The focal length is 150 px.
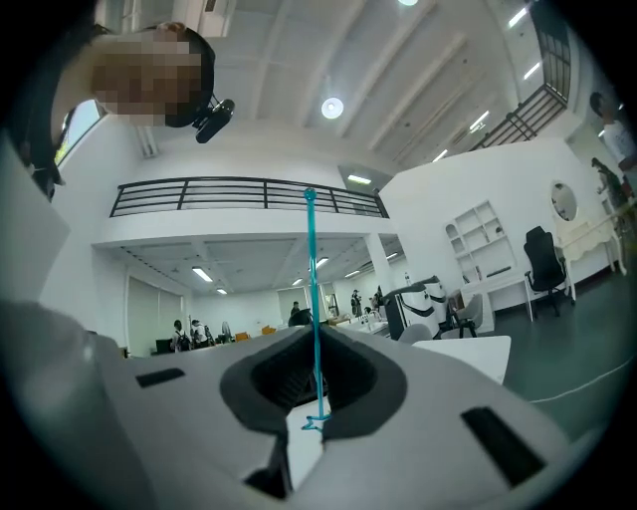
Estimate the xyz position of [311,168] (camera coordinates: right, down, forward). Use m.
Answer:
(-0.182, -2.117, 3.504)

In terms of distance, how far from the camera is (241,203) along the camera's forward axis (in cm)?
242.3

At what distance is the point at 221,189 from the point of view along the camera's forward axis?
91.32 inches

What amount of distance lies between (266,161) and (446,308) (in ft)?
15.213

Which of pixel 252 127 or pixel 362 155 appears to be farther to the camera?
pixel 362 155

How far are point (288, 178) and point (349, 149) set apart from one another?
283.5 cm

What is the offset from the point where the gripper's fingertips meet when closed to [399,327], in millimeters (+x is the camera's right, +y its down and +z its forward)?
(1238, 1079, 1864)

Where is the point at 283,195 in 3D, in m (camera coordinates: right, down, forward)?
(-0.671, -1.087, 2.730)

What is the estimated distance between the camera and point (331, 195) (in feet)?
10.672

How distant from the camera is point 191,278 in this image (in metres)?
3.696

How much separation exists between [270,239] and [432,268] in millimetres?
3270

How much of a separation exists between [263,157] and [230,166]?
79.6cm

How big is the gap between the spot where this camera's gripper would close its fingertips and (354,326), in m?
4.913

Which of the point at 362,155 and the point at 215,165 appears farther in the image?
the point at 362,155

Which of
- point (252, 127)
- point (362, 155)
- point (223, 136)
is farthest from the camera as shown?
point (362, 155)

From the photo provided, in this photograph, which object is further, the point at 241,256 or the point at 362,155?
the point at 362,155

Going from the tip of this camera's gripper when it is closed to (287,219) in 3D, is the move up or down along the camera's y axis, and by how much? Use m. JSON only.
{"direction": "up", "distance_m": 0.591}

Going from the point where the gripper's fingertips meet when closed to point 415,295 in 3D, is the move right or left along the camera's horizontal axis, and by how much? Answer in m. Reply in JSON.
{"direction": "right", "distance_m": 1.430}

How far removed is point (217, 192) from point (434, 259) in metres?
4.205

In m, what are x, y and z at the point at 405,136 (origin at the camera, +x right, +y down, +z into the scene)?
(3.325, -4.400, 4.390)

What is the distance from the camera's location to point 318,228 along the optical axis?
102.13 inches

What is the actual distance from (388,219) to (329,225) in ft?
5.884

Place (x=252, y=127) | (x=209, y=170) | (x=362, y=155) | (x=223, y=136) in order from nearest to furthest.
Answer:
(x=209, y=170), (x=223, y=136), (x=252, y=127), (x=362, y=155)

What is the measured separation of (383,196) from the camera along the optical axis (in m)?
3.698

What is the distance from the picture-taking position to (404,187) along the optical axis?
10.098 ft

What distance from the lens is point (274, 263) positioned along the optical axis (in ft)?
13.216

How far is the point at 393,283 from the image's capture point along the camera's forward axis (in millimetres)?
2776
